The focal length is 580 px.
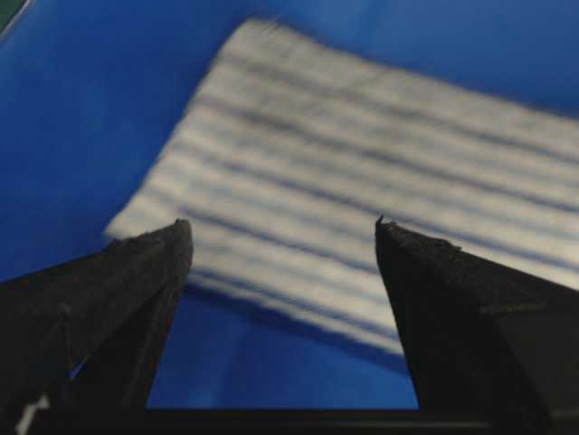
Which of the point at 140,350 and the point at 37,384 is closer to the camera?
the point at 37,384

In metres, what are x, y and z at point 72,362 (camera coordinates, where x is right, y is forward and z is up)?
(-0.033, 0.092, -0.024)

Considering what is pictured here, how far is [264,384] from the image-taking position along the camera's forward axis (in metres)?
0.216

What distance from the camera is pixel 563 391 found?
0.086m

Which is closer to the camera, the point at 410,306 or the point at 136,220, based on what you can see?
the point at 410,306

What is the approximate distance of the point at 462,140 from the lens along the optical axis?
262 mm

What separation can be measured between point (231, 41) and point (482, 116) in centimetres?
12.7

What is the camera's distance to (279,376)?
0.715 feet

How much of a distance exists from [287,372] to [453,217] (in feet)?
0.313

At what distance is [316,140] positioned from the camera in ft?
0.868

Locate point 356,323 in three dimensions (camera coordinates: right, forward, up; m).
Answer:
(0.031, 0.227, -0.043)

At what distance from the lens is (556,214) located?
0.797 ft

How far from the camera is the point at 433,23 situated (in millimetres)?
297

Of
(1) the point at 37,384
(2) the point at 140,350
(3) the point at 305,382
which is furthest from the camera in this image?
(3) the point at 305,382

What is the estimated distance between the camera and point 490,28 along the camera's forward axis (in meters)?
0.295

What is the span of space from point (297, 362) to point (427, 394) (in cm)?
10.0

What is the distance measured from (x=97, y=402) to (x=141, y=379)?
11 millimetres

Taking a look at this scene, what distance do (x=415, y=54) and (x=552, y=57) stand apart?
0.068 meters

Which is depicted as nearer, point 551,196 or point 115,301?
point 115,301

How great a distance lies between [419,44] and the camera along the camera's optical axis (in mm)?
290

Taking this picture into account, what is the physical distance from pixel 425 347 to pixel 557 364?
0.046m

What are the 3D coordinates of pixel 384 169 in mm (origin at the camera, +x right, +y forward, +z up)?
(47, 257, 20)

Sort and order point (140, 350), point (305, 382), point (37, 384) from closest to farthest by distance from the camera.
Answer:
point (37, 384) → point (140, 350) → point (305, 382)
